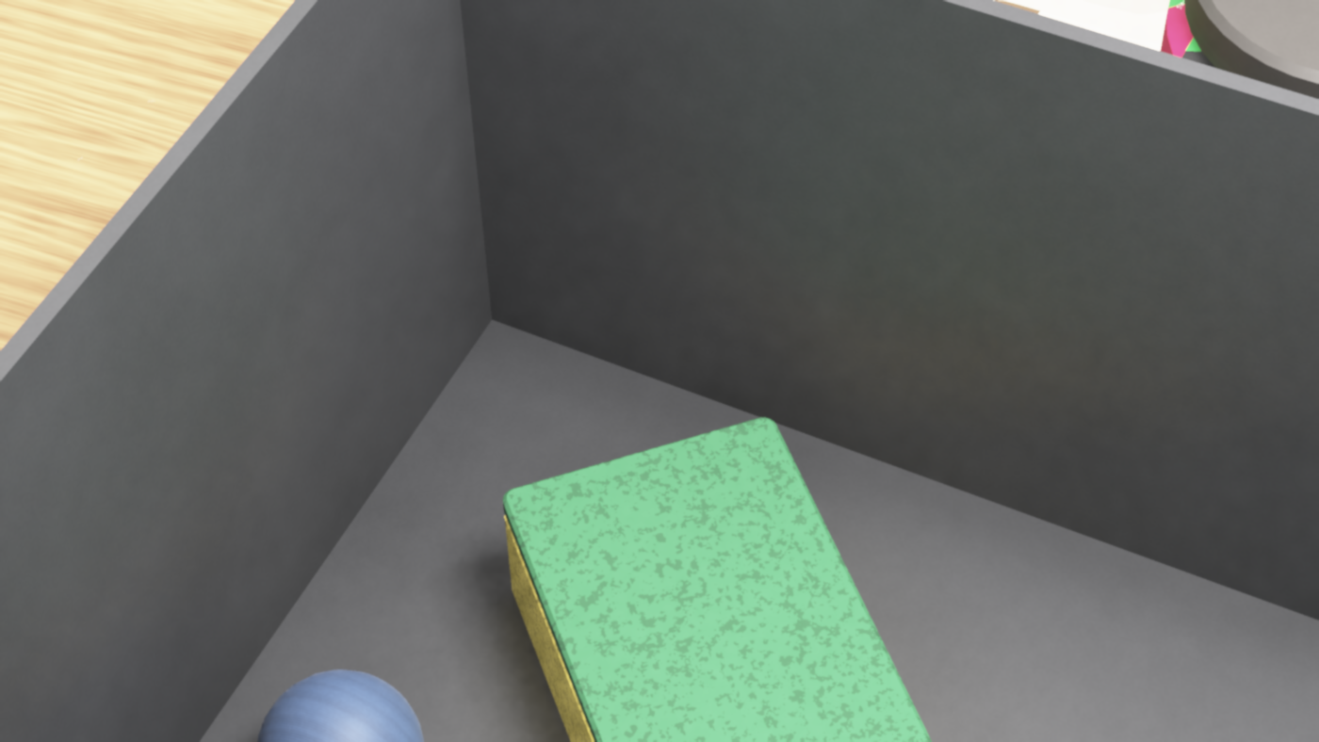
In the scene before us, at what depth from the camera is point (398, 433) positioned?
70.5 centimetres

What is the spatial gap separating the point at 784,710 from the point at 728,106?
14.4cm

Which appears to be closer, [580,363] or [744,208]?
[744,208]

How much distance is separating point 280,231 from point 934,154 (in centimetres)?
15.1

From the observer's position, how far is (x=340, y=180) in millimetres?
620

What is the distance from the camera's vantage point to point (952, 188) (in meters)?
0.617

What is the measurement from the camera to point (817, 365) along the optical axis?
2.259 feet

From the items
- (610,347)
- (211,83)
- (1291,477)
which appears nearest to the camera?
(1291,477)

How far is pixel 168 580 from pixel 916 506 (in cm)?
20.2

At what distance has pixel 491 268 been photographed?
0.723 meters

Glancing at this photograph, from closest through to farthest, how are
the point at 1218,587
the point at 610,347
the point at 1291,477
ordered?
the point at 1291,477 → the point at 1218,587 → the point at 610,347

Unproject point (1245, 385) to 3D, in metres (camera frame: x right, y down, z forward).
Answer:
(0.138, 0.003, 0.620)

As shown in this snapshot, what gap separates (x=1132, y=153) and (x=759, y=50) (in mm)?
91

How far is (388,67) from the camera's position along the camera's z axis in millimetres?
624

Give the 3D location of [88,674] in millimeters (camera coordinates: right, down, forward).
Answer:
(-127, 67, 586)

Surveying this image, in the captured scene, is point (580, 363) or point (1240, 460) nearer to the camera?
point (1240, 460)

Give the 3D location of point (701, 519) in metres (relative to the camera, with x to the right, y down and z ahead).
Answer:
(0.010, 0.036, 0.644)

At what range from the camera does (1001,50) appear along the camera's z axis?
57.9 cm

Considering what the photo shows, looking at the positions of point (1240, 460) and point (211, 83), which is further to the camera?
point (211, 83)

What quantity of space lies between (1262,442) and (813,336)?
118 mm

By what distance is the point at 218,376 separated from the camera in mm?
596

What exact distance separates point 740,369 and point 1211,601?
0.449 feet

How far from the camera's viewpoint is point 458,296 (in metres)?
0.711
